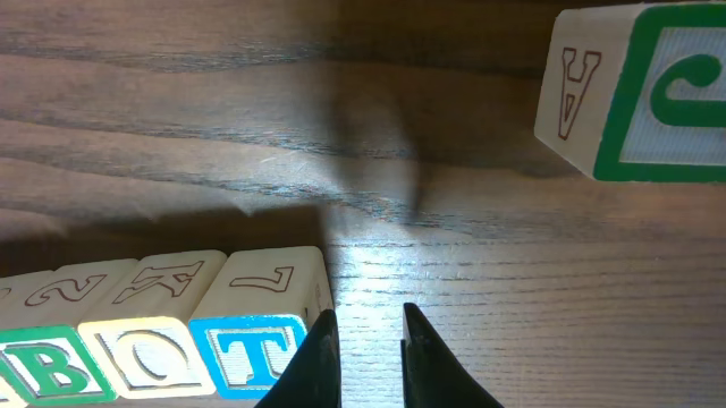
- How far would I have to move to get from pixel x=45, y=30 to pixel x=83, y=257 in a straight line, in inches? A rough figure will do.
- 3 inches
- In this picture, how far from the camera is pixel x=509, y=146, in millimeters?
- 99 millimeters
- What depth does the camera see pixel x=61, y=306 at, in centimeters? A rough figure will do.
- 10 centimeters
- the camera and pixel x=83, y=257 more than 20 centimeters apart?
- No
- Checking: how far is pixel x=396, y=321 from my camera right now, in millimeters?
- 127 millimeters
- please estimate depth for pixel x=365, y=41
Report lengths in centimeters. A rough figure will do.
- 9 centimeters
